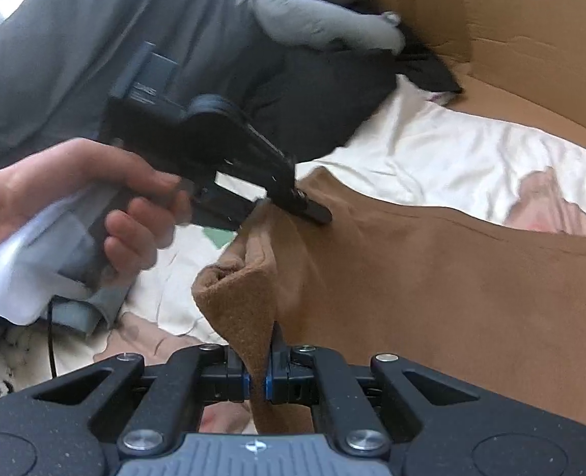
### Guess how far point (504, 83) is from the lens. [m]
About 0.536 metres

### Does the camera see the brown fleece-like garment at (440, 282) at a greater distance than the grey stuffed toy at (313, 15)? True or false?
False

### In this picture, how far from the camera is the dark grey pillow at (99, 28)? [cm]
About 46.4 centimetres

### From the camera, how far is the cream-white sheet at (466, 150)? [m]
About 0.451 metres

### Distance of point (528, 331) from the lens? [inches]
About 10.2 inches

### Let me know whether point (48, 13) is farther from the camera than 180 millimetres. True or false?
True

